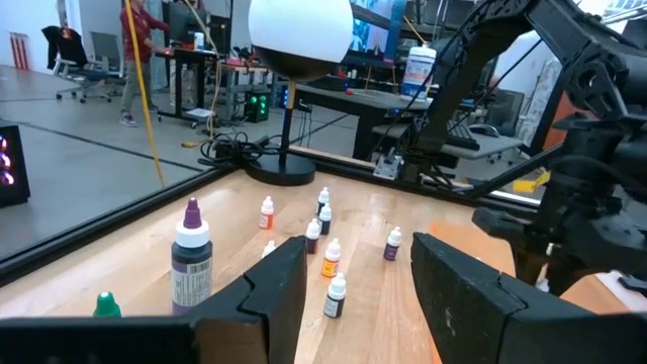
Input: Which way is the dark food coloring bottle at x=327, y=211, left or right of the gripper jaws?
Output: left
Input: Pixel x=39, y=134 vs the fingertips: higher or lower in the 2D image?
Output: Higher
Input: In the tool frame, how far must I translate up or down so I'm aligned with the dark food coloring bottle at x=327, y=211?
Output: 15.1 cm down
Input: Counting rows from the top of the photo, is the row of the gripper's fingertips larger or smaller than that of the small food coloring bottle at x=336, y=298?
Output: Smaller
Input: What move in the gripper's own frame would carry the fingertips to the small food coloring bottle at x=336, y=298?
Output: 0.1 cm left, then 16.6 cm down, then 17.7 cm forward
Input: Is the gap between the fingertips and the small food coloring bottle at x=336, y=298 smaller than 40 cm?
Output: Yes
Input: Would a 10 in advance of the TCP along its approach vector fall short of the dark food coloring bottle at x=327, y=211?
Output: Yes
